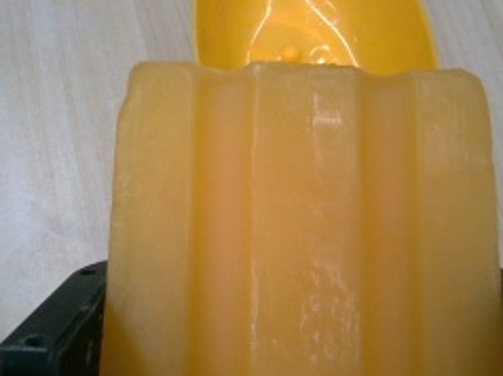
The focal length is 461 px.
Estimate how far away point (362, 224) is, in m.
0.078
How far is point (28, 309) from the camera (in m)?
0.186
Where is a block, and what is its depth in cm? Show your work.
Pixel: (307, 305)
Edges: (108, 283), (499, 283)
Size in the image = 499 − 108 = 391 px
True size ≈ 6.7 cm
Depth = focal length × true size / size in the image = 461 × 6.7 / 391 = 7.9 cm
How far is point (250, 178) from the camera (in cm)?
7.8
